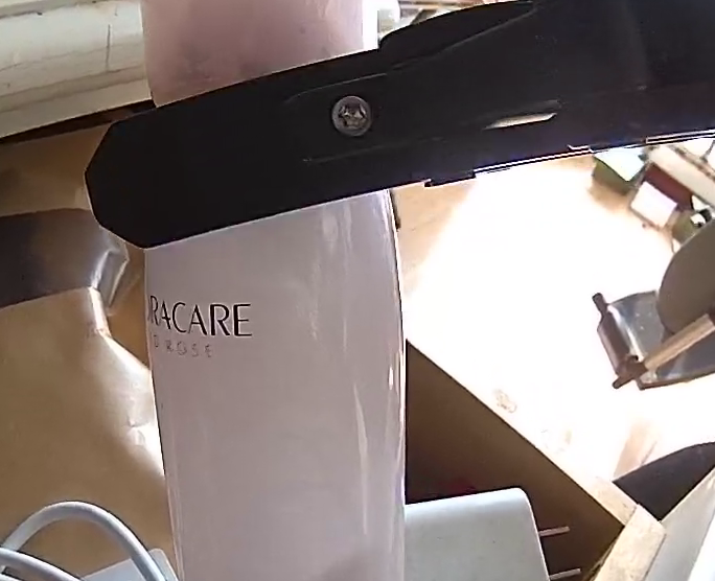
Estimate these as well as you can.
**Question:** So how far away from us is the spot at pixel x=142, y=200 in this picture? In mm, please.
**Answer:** Estimated at 102 millimeters.

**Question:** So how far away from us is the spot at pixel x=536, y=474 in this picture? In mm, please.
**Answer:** Estimated at 211 millimeters.

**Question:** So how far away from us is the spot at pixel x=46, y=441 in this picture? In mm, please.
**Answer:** Estimated at 185 millimeters.

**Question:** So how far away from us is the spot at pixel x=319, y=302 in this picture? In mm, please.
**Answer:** Estimated at 107 millimeters.

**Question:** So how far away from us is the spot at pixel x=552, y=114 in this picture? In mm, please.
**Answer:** Estimated at 81 millimeters.

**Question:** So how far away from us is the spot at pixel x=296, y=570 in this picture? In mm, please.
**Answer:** Estimated at 113 millimeters.

